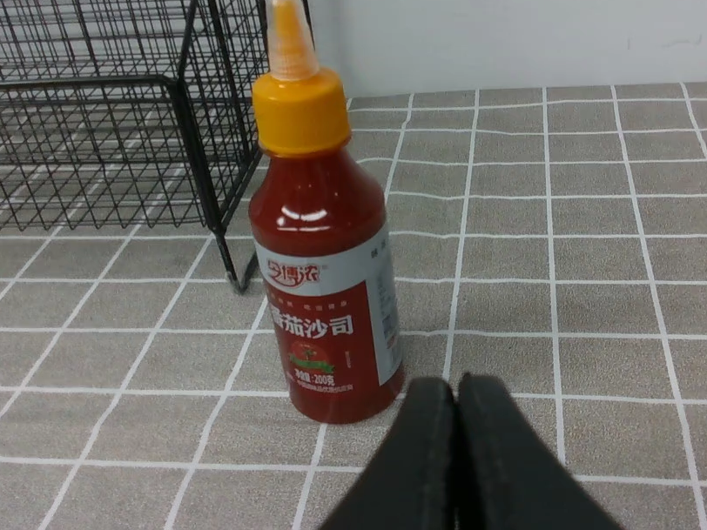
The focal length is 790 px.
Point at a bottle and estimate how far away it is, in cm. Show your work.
Location: (318, 204)
Edge pixels: (250, 219), (382, 192)
Size in the image = sqrt((382 - 250)**2 + (219 - 192)**2) = 135 px
True size ~ 4.9 cm
Depth = focal length * true size / size in the image = 790 * 4.9 / 135 = 28.7 cm
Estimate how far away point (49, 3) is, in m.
0.57
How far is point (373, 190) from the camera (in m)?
0.29
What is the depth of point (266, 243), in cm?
28.5
